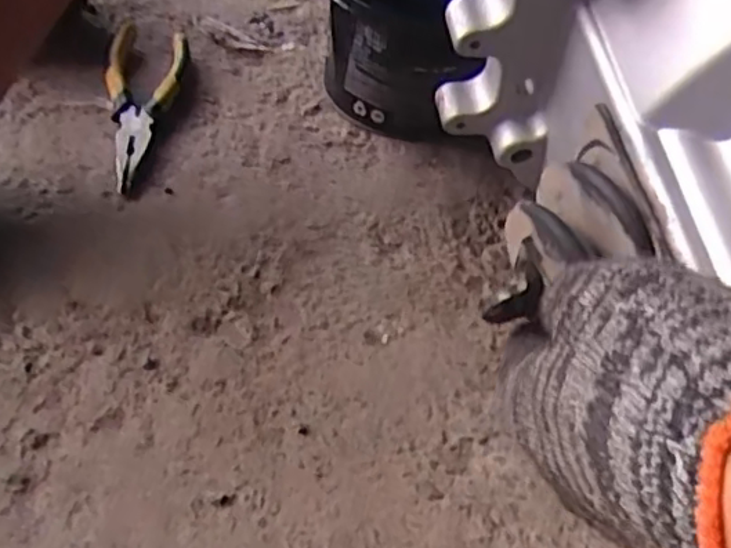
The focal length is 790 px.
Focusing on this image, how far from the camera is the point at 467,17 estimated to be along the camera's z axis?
1.066ft

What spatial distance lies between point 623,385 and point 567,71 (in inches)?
7.08

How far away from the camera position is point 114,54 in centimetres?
55.8

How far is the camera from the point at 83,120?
53.3 cm

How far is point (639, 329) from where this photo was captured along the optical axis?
0.200 meters

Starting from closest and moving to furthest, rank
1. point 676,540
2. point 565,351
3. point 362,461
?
point 676,540 < point 565,351 < point 362,461

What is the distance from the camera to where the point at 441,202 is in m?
0.516

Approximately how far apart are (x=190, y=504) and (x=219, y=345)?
0.299 feet

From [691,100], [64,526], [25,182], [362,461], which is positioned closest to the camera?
[691,100]

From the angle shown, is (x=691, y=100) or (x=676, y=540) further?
(x=691, y=100)

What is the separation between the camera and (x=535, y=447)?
236mm

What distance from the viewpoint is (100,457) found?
37.2cm

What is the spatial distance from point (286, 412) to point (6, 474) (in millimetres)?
133

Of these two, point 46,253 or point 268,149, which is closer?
point 46,253

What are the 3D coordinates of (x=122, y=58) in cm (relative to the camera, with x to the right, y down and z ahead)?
(-17.6, -15.6, 56.3)

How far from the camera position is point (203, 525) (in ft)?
1.165

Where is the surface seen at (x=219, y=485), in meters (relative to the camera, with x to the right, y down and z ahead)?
(-0.069, 0.099, 0.369)

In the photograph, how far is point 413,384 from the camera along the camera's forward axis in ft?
1.377

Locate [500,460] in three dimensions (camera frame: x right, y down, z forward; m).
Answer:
(0.068, 0.093, 0.397)

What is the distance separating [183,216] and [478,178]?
201 millimetres

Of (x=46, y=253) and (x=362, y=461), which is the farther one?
(x=46, y=253)

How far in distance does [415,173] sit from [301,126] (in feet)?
0.294

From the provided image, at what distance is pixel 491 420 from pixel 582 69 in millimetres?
186
